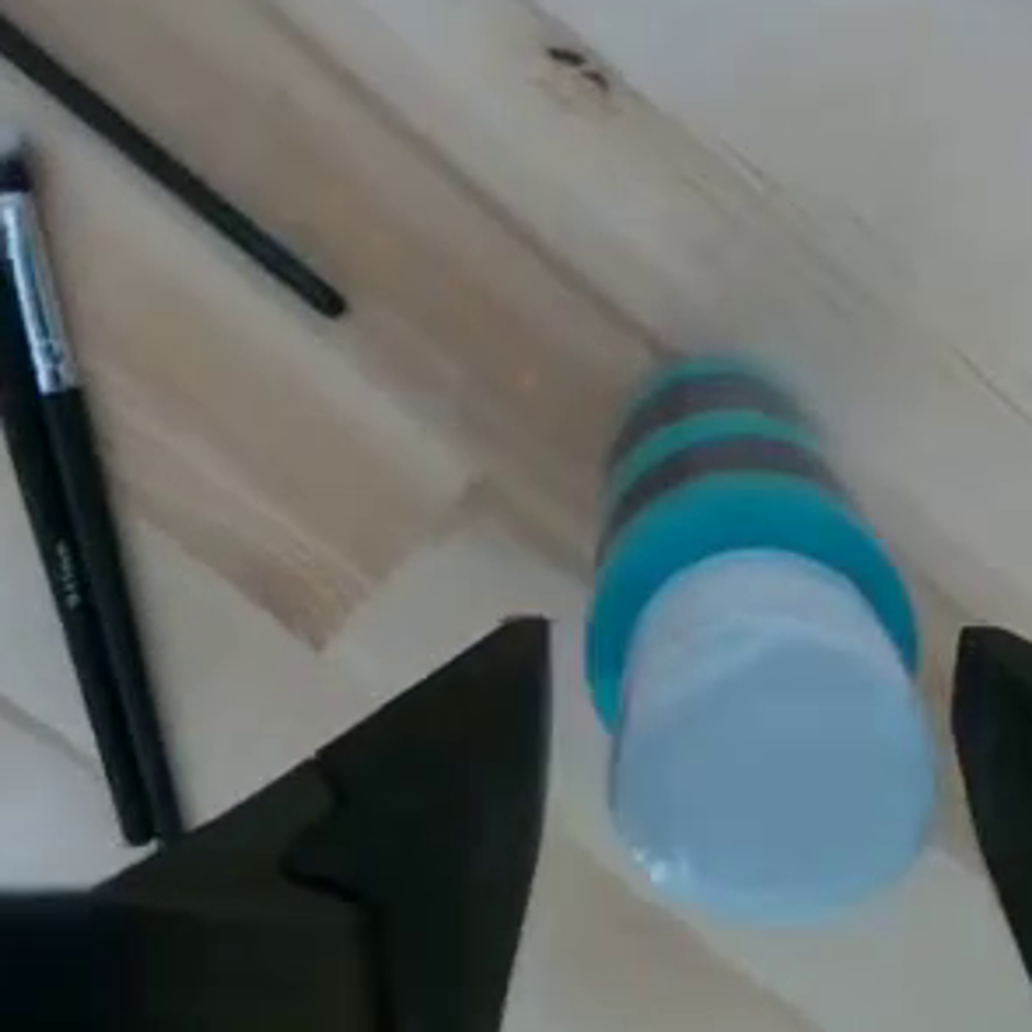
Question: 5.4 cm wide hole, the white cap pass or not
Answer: Yes.

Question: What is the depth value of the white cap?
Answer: It's 8.9 cm away.

